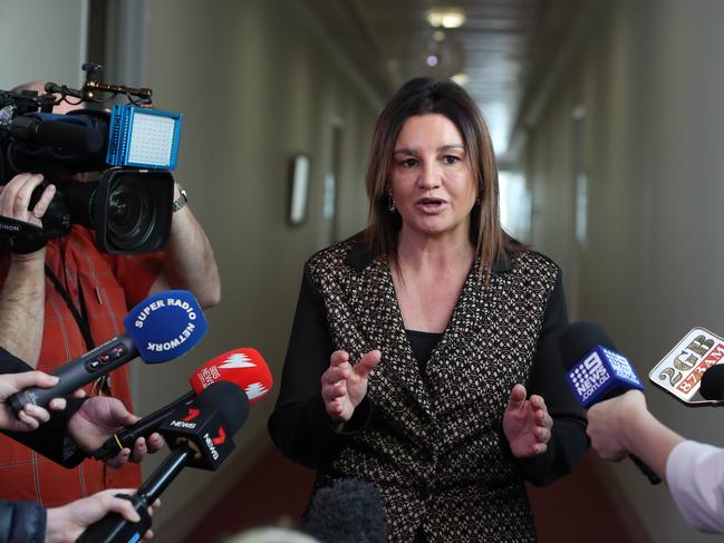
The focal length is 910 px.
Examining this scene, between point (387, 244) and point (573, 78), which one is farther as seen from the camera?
point (573, 78)

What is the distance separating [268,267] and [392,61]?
4214 mm

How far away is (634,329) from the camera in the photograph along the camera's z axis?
14.4 ft

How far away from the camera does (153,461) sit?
359 centimetres

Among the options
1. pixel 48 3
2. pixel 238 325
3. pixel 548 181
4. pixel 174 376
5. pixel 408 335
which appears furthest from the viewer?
pixel 548 181

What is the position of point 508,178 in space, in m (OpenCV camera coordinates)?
(3.43, -2.17, 21.39)

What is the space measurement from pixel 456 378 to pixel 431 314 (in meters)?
0.16

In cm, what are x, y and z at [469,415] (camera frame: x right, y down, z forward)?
(19, 26, 165)

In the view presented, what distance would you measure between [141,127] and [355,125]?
8.54 m

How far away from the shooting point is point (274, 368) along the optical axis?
6.11 meters

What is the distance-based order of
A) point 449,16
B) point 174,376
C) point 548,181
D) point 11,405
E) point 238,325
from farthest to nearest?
1. point 548,181
2. point 449,16
3. point 238,325
4. point 174,376
5. point 11,405

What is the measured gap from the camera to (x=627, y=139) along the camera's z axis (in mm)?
4781

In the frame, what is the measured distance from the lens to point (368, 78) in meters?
10.1

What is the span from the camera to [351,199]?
10008mm

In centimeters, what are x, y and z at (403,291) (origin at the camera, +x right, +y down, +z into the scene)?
(8, 4, 180)

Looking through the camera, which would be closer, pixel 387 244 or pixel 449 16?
pixel 387 244

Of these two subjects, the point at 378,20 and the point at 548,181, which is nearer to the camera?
the point at 378,20

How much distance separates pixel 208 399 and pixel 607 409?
0.50 m

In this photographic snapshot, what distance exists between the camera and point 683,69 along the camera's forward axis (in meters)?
3.44

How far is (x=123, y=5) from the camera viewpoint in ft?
11.1

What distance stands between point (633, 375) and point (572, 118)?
23.2ft

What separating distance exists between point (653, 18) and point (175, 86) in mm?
2166

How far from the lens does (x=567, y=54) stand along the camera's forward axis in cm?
811
